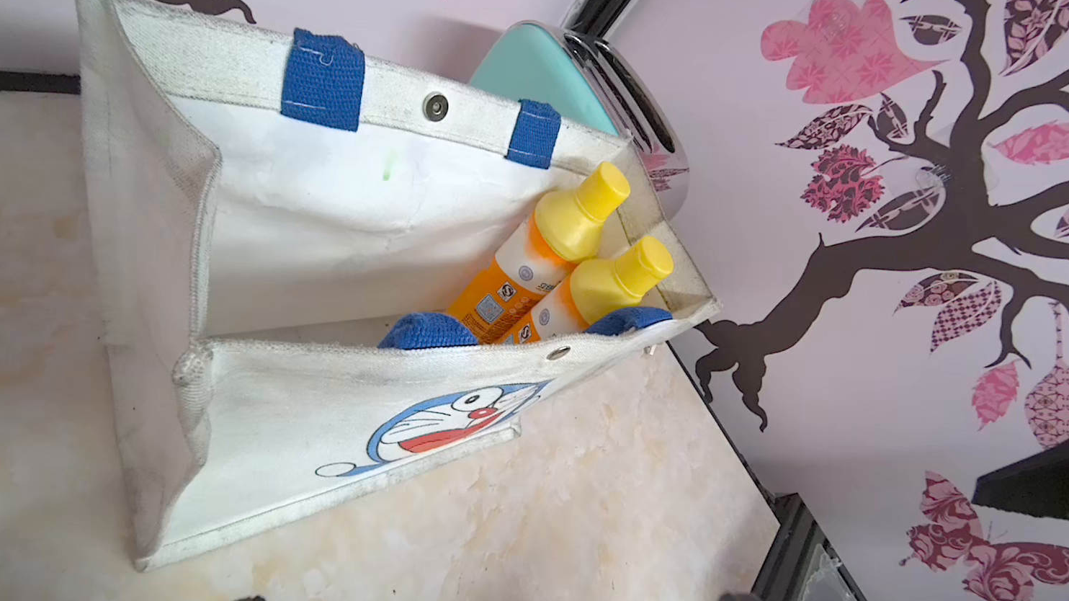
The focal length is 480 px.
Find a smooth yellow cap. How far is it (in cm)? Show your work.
Position in the image: (571, 213)
Endpoints: (545, 239), (630, 192)
Size in pixels = sqrt((630 - 545)^2 + (239 - 192)^2) = 97 px
Physical size ≈ 6.1 cm
Distance = focal length * physical size / size in pixels = 480 * 6.1 / 97 = 30.2 cm
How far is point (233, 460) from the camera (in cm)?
21.4
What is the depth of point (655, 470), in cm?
59.0
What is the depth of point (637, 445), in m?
0.595
